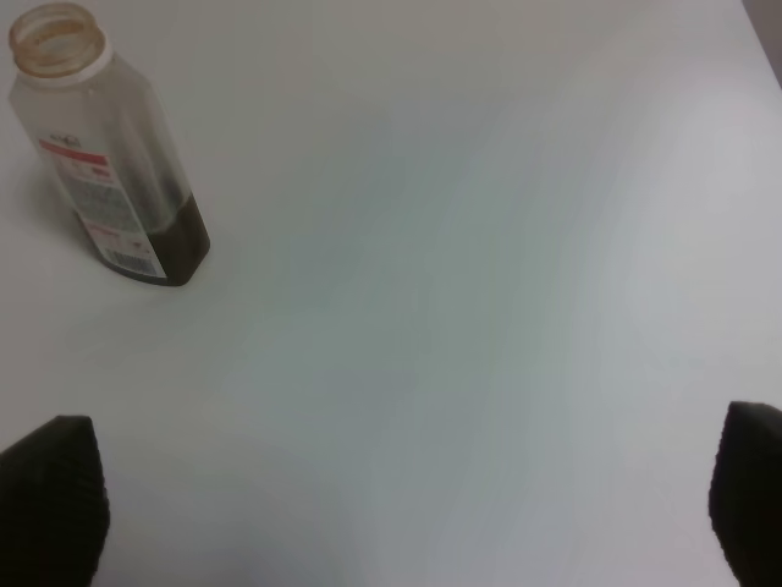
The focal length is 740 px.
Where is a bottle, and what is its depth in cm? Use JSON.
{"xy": [88, 110], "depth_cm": 32.5}
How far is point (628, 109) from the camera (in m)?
0.539
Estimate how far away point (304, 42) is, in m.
0.573
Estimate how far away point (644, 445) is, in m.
0.378
